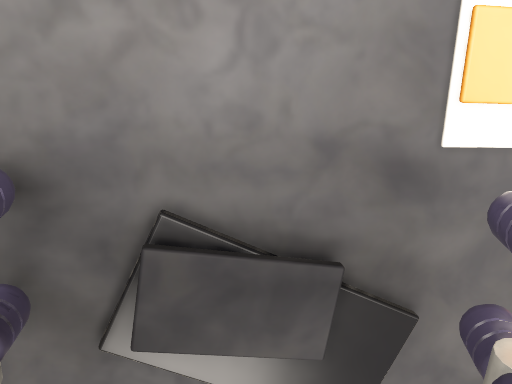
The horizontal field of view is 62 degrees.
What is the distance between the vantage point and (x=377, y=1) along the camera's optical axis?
0.22 metres

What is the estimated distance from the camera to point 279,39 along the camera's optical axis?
21.6 cm

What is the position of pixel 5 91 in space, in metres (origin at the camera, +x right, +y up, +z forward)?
(-0.118, 0.047, 0.202)

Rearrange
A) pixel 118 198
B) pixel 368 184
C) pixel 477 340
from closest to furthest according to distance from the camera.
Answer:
pixel 477 340 → pixel 118 198 → pixel 368 184

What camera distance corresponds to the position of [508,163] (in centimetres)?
25.5

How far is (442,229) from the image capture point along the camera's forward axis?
0.26 metres

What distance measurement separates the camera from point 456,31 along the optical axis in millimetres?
229

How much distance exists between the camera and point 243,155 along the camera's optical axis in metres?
0.23

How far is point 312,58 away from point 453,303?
17.9 centimetres

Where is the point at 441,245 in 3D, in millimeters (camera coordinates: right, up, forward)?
(113, -33, 262)

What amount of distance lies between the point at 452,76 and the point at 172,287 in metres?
0.19

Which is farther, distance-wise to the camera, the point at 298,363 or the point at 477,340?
the point at 298,363

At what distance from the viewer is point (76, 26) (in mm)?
200

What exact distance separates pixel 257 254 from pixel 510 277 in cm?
17.0

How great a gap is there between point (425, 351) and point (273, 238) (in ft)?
0.44

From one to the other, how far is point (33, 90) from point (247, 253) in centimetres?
13.3

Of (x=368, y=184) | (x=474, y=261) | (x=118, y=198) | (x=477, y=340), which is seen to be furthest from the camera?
(x=474, y=261)

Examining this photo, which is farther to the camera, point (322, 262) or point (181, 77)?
point (322, 262)

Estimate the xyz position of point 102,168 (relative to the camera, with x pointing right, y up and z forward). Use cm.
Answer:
(-7.8, 1.2, 21.8)

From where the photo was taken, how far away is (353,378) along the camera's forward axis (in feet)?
0.87

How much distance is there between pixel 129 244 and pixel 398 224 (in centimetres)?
15.4

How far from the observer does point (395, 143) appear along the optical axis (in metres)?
0.24

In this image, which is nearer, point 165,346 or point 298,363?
point 165,346
